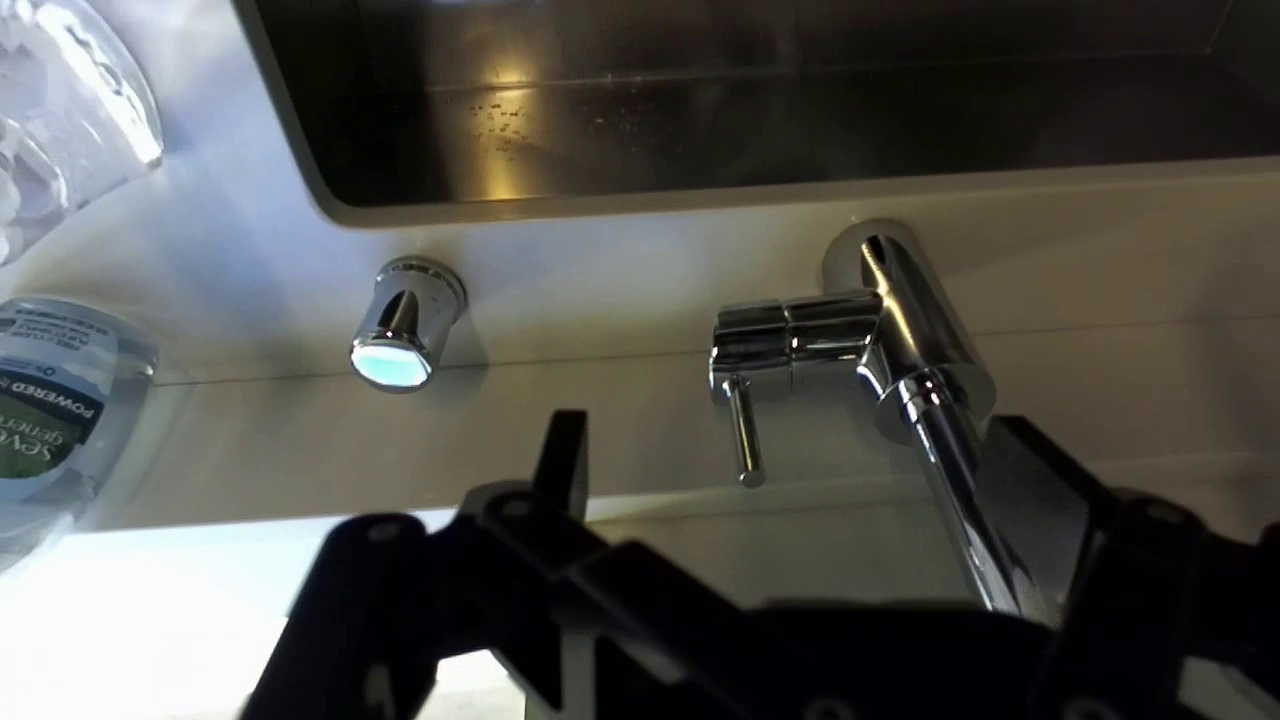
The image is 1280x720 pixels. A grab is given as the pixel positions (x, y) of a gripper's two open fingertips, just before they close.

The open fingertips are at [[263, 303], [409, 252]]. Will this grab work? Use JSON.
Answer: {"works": false, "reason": "misses"}

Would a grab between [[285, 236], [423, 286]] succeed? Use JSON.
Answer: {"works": false, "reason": "slips"}

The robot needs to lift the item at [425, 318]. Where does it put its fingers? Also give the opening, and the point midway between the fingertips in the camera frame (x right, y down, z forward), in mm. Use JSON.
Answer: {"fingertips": [[339, 305], [467, 339]], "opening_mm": 64, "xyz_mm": [-121, -20, 372]}

